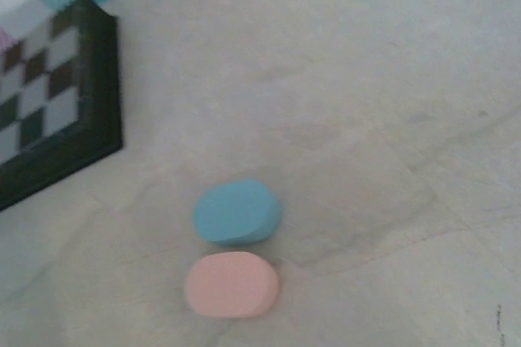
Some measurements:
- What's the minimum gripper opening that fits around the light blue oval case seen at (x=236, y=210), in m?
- I'd say 0.060 m.
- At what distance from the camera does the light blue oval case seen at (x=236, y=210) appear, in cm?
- Approximately 25.7 cm.
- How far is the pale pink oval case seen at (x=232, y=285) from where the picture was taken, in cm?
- About 24.1 cm.
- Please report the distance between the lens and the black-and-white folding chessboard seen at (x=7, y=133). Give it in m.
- 0.392 m, roughly.
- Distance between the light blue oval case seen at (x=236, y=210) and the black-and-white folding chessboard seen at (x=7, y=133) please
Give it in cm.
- I get 28.2 cm.
